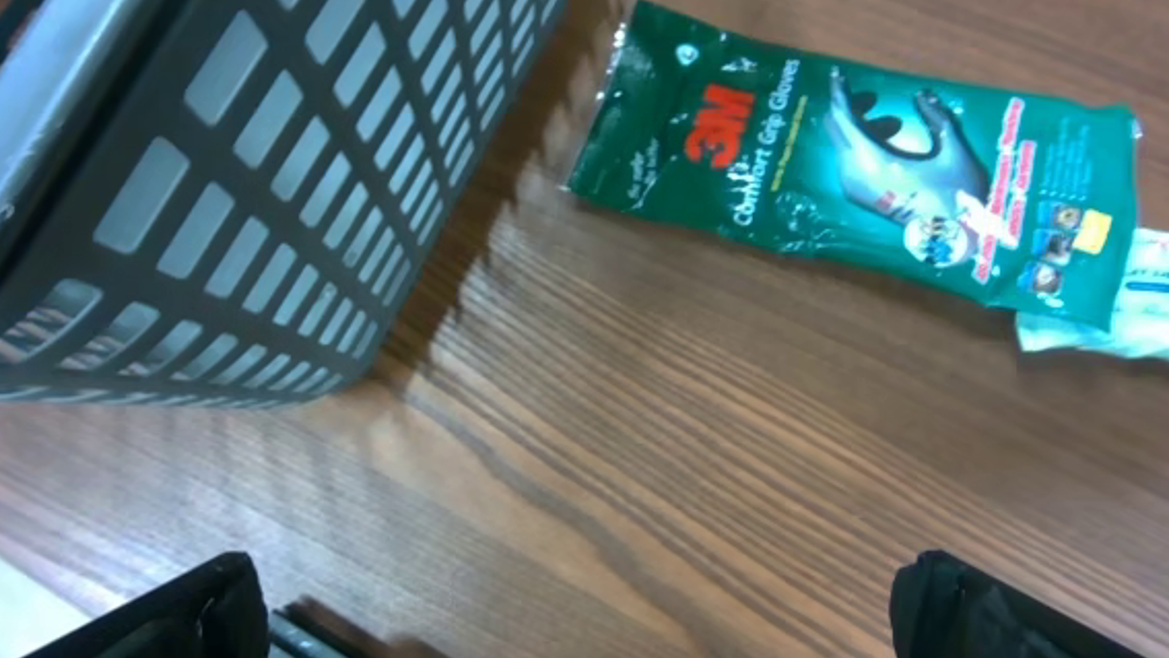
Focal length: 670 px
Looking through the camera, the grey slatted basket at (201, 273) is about 0.19 m away.
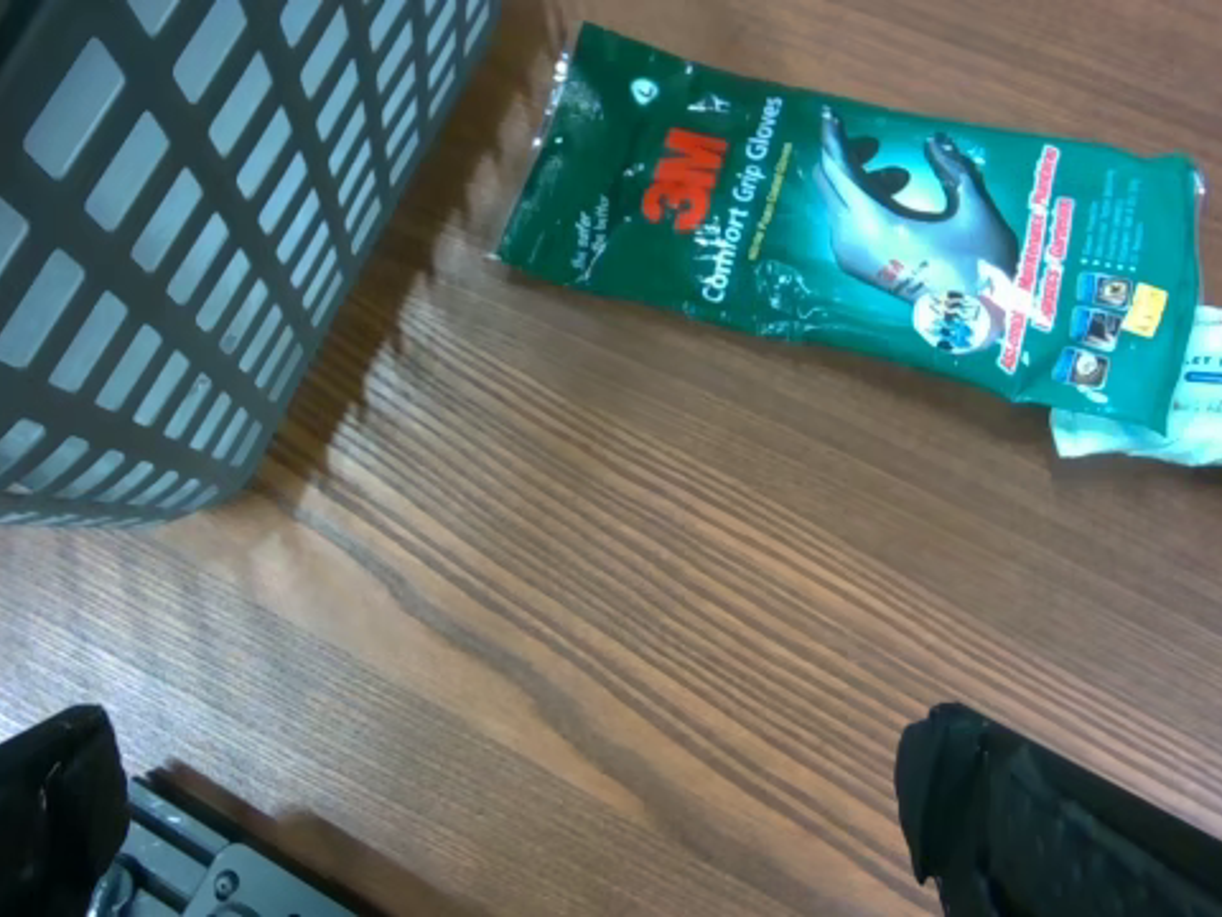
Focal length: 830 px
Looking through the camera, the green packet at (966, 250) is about 0.37 m away.
